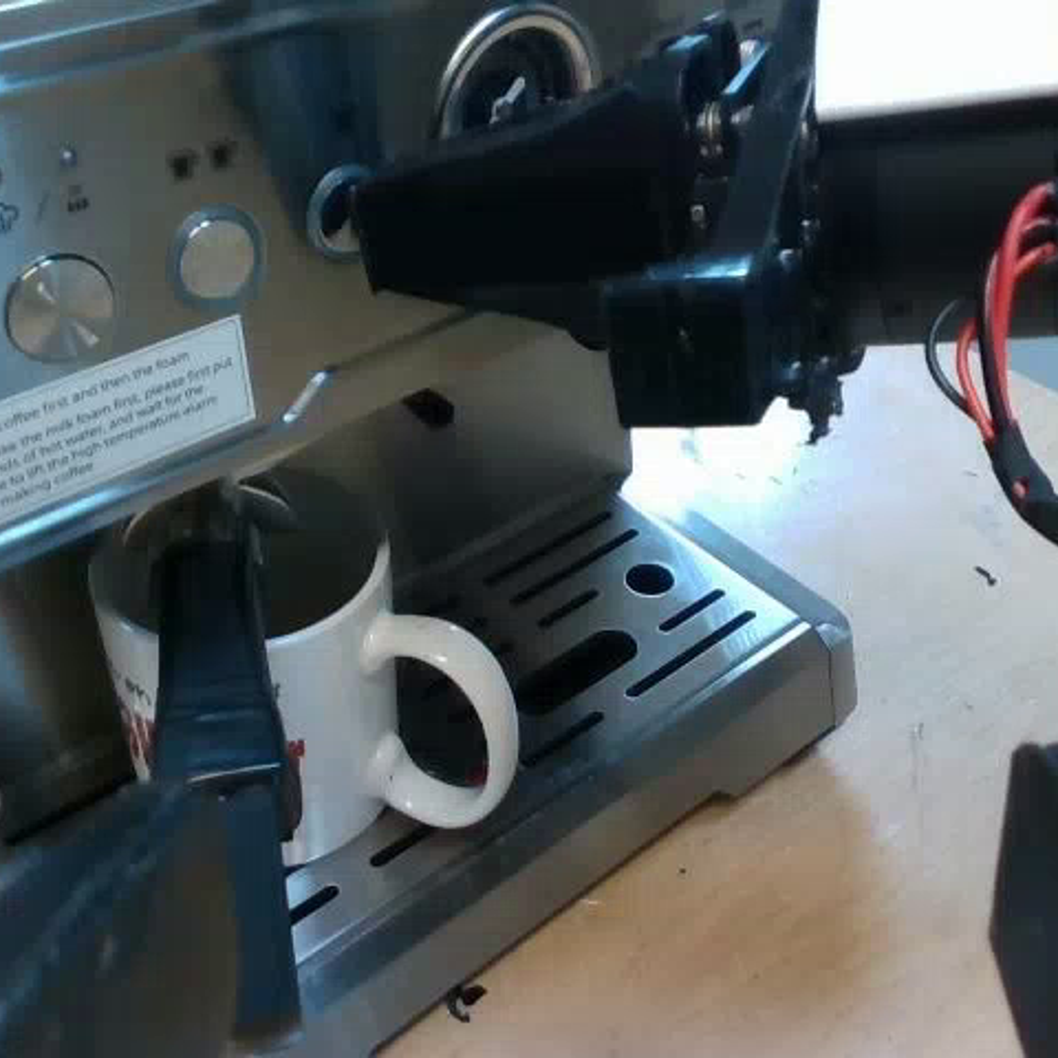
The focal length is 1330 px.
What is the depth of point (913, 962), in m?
0.456
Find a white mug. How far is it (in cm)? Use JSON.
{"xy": [322, 662], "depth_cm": 35.5}
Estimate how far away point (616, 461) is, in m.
0.559
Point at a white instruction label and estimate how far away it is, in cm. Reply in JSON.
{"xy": [80, 428], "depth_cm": 24.3}
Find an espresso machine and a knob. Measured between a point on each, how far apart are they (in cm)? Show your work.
Espresso machine: pixel (113, 133), depth ~ 21.9 cm
Knob: pixel (62, 305), depth ~ 22.8 cm
Offset across the image ~ 2.9 cm
Depth offset = 22.8 - 21.9 = 0.9 cm
Total distance = sqrt(offset across the image**2 + depth offset**2) = sqrt(2.9**2 + 0.9**2) = 3.0 cm
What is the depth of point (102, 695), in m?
0.420
